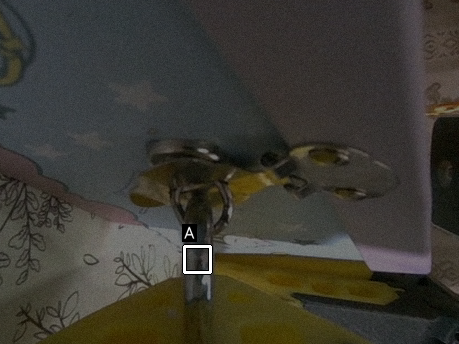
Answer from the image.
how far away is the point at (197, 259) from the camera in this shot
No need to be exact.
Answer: 7 cm
